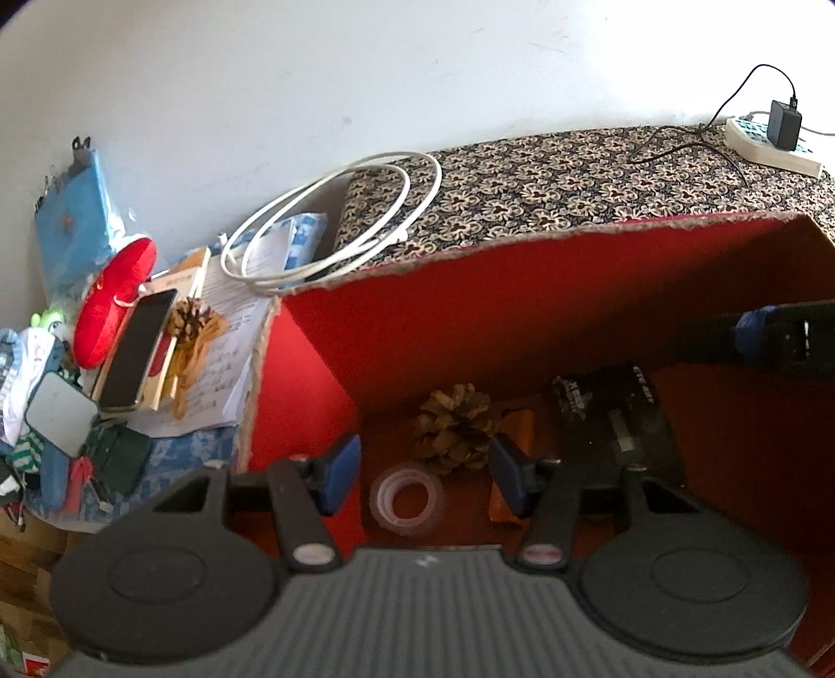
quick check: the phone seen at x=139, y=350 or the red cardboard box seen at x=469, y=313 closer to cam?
red cardboard box
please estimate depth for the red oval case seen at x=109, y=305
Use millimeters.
379
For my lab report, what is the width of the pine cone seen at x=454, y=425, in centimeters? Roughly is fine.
5
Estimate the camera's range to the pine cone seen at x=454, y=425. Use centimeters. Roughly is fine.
21
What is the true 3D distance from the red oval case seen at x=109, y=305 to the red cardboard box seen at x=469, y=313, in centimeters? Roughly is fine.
48
